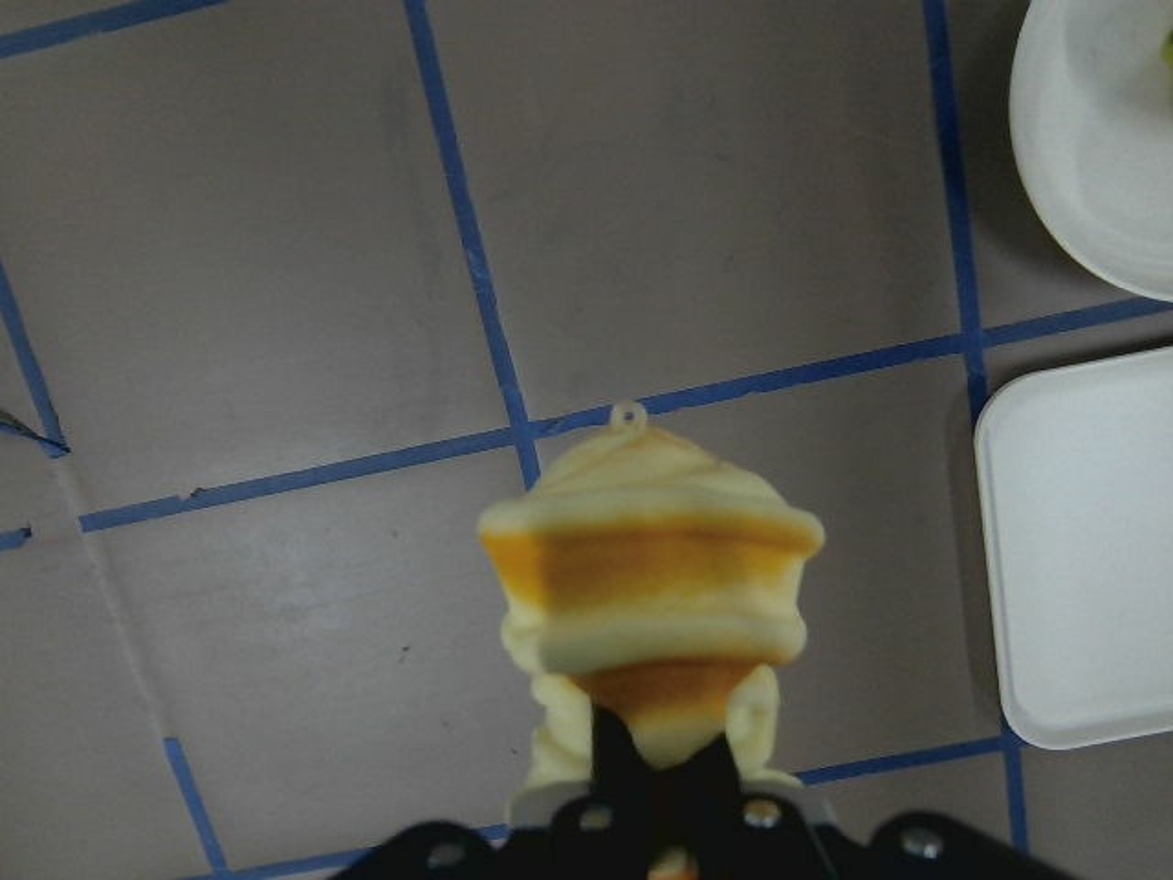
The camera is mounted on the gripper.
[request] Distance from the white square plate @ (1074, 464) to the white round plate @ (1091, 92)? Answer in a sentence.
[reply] Taking depth into account, the white round plate @ (1091, 92) and the white square plate @ (1074, 464) are 18.6 cm apart.
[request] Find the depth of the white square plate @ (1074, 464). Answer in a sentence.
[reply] The camera sees the white square plate @ (1074, 464) at a depth of 45.3 cm.
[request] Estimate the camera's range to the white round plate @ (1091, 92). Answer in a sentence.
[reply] From the viewpoint of this photo, the white round plate @ (1091, 92) is 40.4 cm away.
